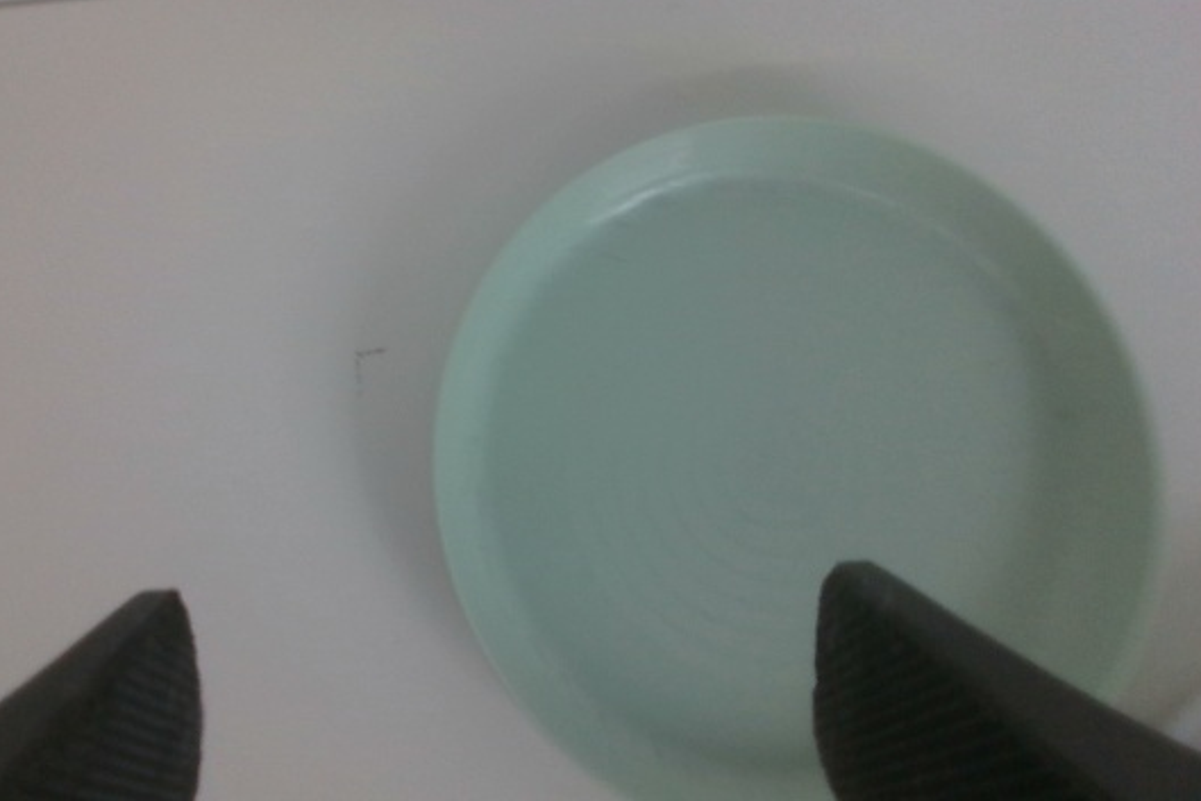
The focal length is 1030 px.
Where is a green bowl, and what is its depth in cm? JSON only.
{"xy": [788, 441], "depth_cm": 29.5}
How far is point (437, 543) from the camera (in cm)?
28.4
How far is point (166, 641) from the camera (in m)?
0.108
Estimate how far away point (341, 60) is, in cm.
31.3
